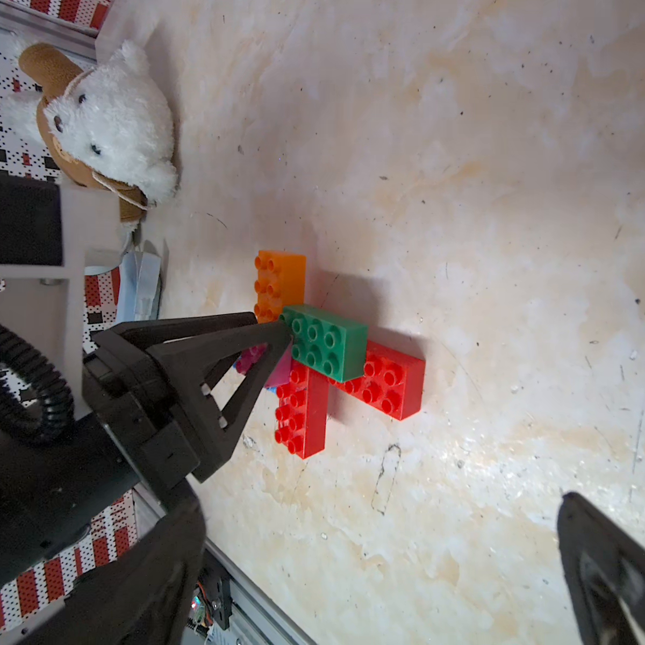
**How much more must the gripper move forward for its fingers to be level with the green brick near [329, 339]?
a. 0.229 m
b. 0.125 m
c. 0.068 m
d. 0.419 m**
b

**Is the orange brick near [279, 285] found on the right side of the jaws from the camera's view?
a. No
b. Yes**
a

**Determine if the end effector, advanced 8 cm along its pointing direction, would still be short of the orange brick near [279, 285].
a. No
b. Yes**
b

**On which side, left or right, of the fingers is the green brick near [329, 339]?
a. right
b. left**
b

